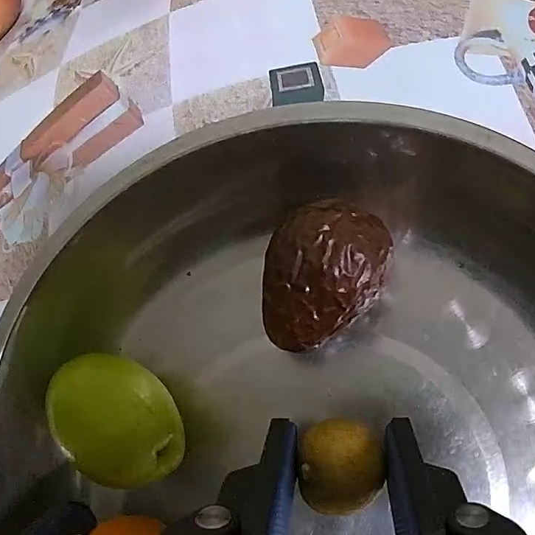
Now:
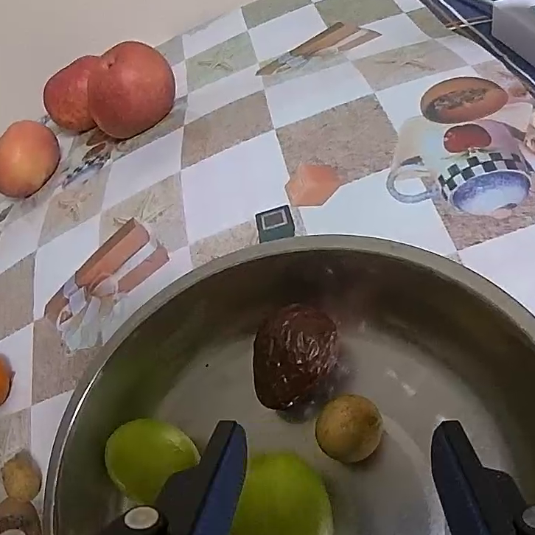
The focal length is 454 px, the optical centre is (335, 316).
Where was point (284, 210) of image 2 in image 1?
[311, 68]
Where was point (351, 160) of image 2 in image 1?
[406, 18]
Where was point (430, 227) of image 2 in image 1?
[512, 119]
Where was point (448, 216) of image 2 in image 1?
[533, 111]
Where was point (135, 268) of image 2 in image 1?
[97, 135]
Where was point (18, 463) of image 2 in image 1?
out of view
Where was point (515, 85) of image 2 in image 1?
out of view
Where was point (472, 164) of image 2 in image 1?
out of view
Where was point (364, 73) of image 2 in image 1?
out of view
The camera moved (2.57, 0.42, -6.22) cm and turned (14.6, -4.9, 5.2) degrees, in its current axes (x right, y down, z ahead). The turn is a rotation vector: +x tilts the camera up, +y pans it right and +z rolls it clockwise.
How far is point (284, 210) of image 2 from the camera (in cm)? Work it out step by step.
In image 1: (311, 68)
Lens distortion: too large to triangulate
Depth by eye ~ 24.1 cm
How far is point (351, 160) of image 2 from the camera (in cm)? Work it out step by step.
In image 1: (406, 18)
Lens distortion: too large to triangulate
Depth by eye ~ 24.2 cm
